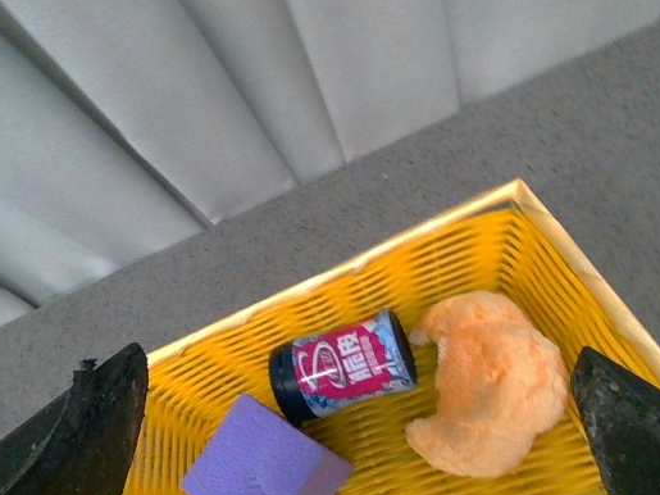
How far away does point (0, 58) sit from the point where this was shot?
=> About 279 mm.
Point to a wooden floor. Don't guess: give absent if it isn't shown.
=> absent
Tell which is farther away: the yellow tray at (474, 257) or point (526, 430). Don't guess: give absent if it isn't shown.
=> The yellow tray at (474, 257).
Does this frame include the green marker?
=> No.
